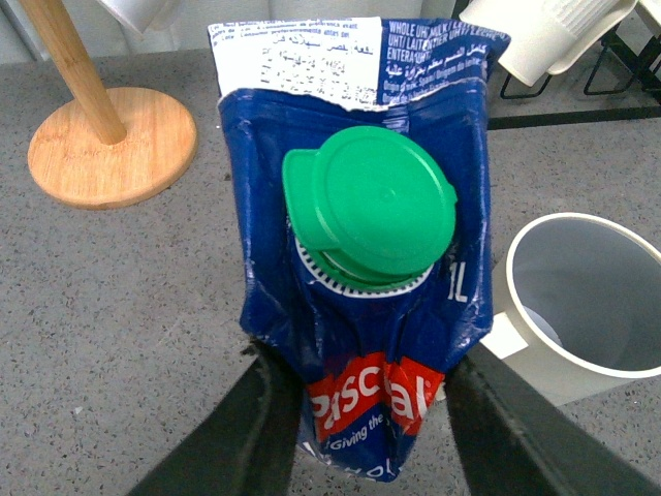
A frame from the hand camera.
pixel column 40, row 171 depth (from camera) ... 31.4 centimeters
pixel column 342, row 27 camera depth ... 9.0 centimeters
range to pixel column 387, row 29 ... 9.2 centimeters
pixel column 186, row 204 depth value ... 31.9 centimeters
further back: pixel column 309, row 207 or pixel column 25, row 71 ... pixel column 25, row 71
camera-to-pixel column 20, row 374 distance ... 24.3 centimeters
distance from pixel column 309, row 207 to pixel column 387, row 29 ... 5.1 centimeters
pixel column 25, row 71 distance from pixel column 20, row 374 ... 31.2 centimeters
